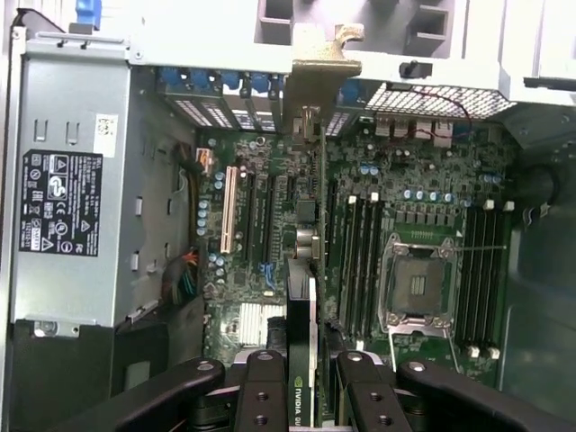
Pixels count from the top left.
Question: Please work out how wide the square processor socket located at (418, 276) is. (Unit: cm) Round it. Leave out the unit.
Answer: 5

